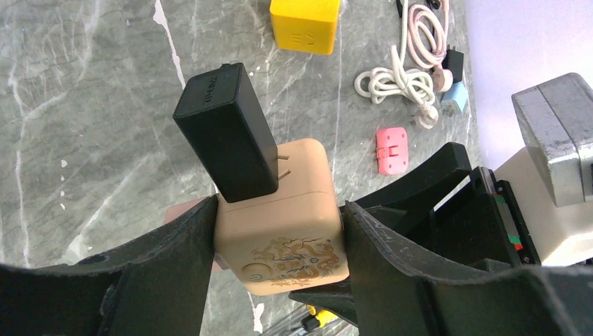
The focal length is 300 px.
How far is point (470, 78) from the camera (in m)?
0.622
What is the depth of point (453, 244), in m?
0.172
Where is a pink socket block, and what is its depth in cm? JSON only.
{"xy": [391, 136], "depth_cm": 42.2}
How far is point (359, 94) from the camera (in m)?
0.397
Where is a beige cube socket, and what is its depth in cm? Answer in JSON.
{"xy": [278, 236], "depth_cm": 12.8}
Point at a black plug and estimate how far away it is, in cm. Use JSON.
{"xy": [219, 118], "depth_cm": 11.5}
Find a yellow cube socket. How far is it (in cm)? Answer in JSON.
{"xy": [303, 17], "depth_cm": 25.7}
